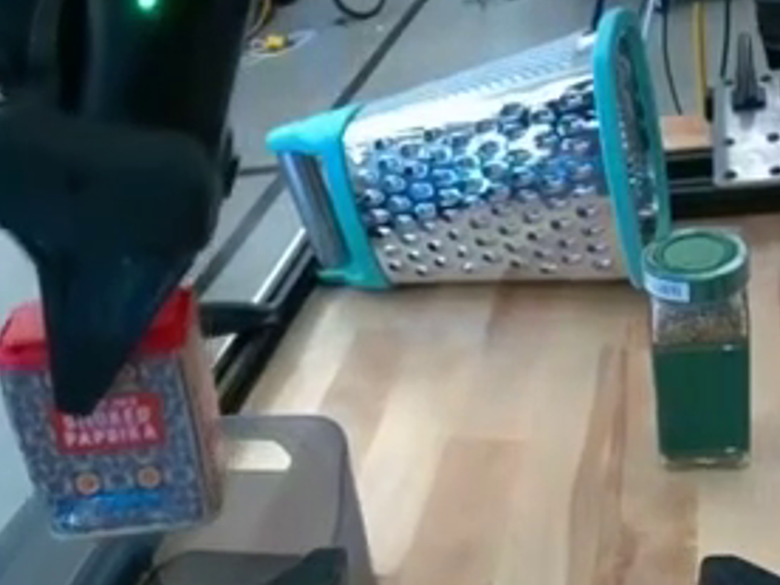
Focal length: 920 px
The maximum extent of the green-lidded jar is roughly 11 cm.
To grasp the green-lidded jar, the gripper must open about 4 cm.
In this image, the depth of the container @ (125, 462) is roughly 33 cm.
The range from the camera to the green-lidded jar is 38 cm.
